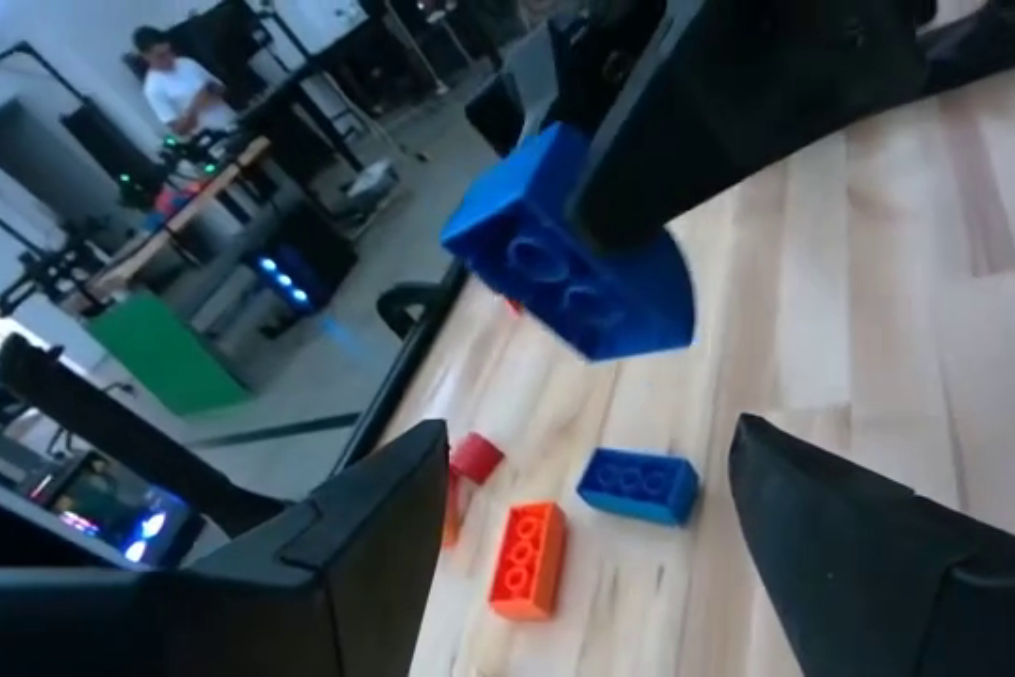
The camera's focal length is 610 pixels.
Q1. In a Ken Burns effect going from the red block at (476, 457) to the blue block at (640, 486), does the view drift left or right?
A1. Right

Q2. To make space for a caption beside the red block at (476, 457), away from the blue block at (640, 486), should the image be padded on the right or left edge?
A2. Left

